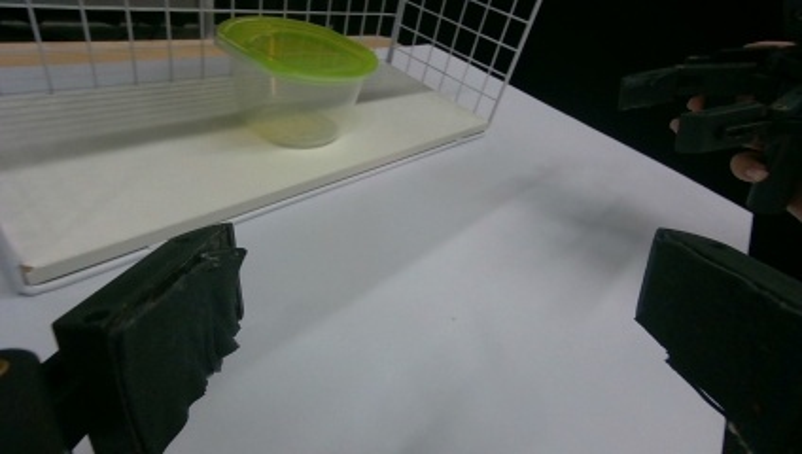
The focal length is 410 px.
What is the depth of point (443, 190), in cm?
33.3
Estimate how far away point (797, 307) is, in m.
0.06
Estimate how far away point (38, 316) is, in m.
0.17
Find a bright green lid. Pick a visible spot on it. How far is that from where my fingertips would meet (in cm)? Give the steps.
Where the fingertips would meet: pixel (438, 250), depth: about 11.2 cm
Bright green lid: pixel (301, 52), depth: about 30.4 cm
Ahead = object depth - fingertip depth = 30.4 - 11.2 = 19.2 cm
Right of the fingertips: about -8.3 cm
Down from the fingertips: about -13.6 cm
Distance = sqrt(ahead^2 + right^2 + down^2) = sqrt(19.2^2 + (-8.3)^2 + (-13.6)^2) = 24.9 cm
